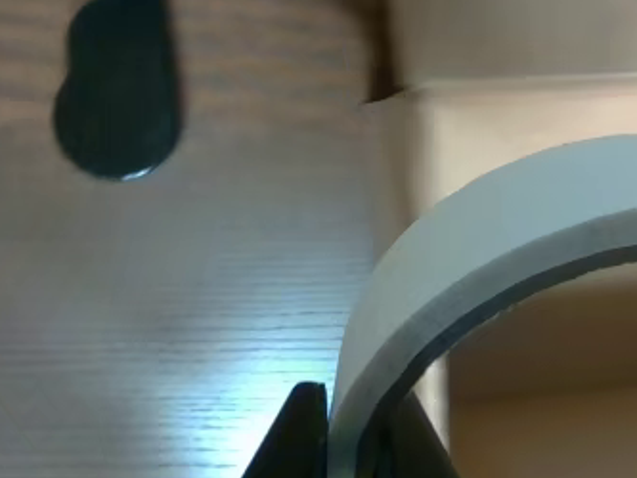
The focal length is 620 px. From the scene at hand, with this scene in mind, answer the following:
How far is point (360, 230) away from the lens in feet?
0.86

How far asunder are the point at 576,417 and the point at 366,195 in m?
0.13

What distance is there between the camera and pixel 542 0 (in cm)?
15.6

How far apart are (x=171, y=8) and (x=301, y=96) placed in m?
0.06

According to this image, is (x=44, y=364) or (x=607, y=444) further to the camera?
(x=44, y=364)

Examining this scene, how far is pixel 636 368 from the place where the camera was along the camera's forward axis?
27.5cm

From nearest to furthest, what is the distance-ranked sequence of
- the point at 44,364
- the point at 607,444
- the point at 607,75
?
the point at 607,75
the point at 607,444
the point at 44,364

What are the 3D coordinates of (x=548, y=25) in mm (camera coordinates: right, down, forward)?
(60, -55, 155)

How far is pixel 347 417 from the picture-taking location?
0.08m

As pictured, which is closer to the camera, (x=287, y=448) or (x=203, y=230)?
(x=287, y=448)

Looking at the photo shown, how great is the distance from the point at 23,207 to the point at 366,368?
0.22 meters

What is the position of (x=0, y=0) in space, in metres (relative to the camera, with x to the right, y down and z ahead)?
(-0.122, -0.092, 0.237)

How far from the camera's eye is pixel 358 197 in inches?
10.18

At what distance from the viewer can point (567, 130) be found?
0.26 meters

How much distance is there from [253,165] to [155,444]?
128 mm

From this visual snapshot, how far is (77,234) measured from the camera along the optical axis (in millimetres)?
257

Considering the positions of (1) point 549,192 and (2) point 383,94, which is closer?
(1) point 549,192

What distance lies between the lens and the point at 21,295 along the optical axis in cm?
26.1

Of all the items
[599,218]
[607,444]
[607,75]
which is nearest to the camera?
[599,218]

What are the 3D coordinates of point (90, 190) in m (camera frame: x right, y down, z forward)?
(-0.091, -0.020, 0.253)

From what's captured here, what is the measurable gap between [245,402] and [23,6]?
18.3 cm

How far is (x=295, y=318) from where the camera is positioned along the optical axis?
0.878 feet
